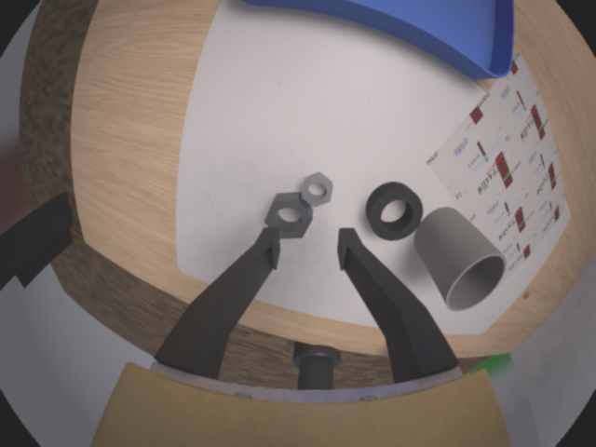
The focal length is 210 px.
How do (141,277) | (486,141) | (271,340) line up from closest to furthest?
(486,141) → (141,277) → (271,340)

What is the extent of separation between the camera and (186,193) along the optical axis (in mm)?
205

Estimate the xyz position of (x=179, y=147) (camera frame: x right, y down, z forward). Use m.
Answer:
(-0.120, -0.077, 0.181)

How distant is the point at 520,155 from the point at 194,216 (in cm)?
39.8

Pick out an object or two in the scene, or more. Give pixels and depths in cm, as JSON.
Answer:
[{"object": "nut", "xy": [317, 197], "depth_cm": 19.0}, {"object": "mug", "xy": [455, 254], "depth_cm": 13.9}]

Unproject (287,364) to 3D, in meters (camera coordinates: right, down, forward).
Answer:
(-0.129, 1.699, 2.160)

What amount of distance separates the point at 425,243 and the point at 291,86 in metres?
0.190

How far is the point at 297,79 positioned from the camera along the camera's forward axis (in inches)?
5.79

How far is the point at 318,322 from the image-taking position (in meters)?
0.292

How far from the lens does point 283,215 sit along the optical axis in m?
0.209

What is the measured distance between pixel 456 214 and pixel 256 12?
26.8 centimetres

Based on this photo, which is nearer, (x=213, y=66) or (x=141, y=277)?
(x=213, y=66)

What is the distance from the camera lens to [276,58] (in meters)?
0.138

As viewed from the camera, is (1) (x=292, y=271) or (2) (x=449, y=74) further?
(1) (x=292, y=271)

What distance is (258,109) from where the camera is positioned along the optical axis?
16.2 centimetres

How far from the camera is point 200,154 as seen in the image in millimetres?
184

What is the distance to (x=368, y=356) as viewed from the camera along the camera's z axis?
77.18 inches

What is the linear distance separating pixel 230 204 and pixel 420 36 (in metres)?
0.234
